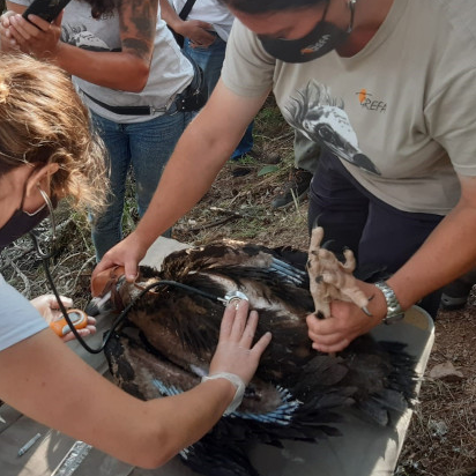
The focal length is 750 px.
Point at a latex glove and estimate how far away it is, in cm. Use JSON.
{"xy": [238, 343], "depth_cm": 142.9}
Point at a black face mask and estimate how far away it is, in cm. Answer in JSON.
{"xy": [312, 39], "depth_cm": 133.4}
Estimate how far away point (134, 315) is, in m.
1.642
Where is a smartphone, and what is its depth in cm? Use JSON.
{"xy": [49, 5], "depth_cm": 172.6}
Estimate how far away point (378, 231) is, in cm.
165.8
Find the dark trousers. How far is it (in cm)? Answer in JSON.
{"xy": [366, 224], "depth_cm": 171.5}
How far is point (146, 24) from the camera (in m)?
1.898
